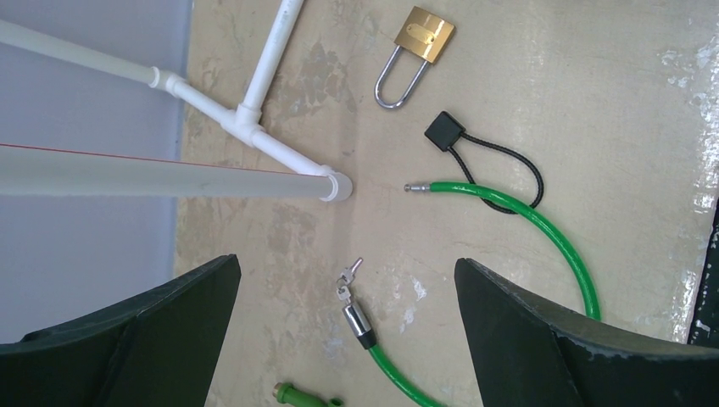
Operator: What's the forward offset of the lock at (x=426, y=33) from the fingertips along the tool axis in mm? Just the number.
Robot: 331
Operator: To grab the lock at (x=426, y=33), do I steer left or right?
Robot: right
